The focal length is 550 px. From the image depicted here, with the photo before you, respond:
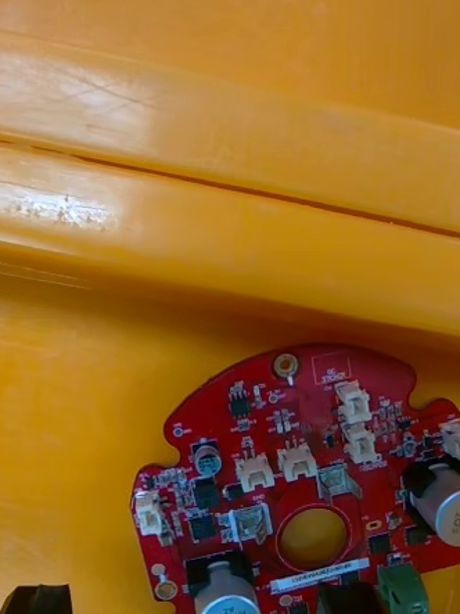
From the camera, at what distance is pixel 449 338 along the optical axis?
0.09m

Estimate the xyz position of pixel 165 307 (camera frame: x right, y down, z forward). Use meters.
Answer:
(-0.017, 0.000, 0.145)

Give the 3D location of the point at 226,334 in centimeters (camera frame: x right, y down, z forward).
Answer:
(-0.1, 0.8, 14.6)

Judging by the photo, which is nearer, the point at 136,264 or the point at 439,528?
the point at 136,264

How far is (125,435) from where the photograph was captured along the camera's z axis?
5.69 inches

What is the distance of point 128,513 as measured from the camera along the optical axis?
5.71 inches

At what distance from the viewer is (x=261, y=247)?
84mm

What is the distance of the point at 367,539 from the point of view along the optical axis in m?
0.15

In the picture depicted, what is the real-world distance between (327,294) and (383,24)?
0.10m

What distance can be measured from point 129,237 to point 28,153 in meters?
0.02

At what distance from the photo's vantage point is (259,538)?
5.38 inches

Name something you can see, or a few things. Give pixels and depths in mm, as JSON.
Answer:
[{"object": "circuit board", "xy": [302, 496], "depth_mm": 142}]

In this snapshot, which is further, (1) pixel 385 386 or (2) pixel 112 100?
(1) pixel 385 386

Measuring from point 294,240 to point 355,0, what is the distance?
0.10 metres

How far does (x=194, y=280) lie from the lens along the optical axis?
0.08 m

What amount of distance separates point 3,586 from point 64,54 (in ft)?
0.44

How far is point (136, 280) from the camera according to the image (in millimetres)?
85

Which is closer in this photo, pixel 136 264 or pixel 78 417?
pixel 136 264
